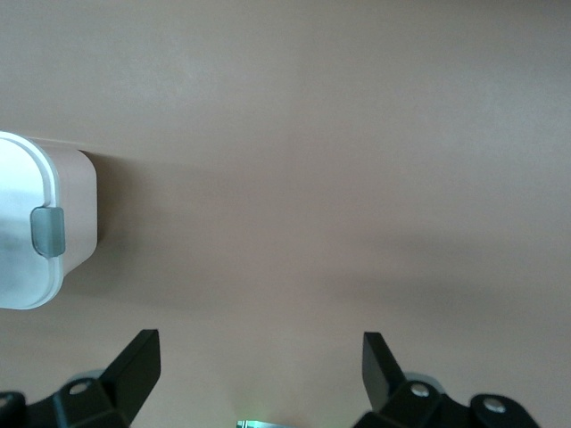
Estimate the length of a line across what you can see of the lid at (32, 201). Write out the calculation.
Actual size ~ 21.6 cm
Edge pixels: (32, 143), (32, 307)
Apparent size = 307 - 143 = 164 px
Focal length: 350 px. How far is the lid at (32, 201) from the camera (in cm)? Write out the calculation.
Distance = focal length * actual size / apparent size = 350 * 21.6 / 164 = 46.1 cm
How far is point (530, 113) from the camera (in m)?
0.53
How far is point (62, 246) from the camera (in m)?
0.45
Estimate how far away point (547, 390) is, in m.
0.63
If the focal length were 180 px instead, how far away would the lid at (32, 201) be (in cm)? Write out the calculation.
Distance = focal length * actual size / apparent size = 180 * 21.6 / 164 = 23.7 cm
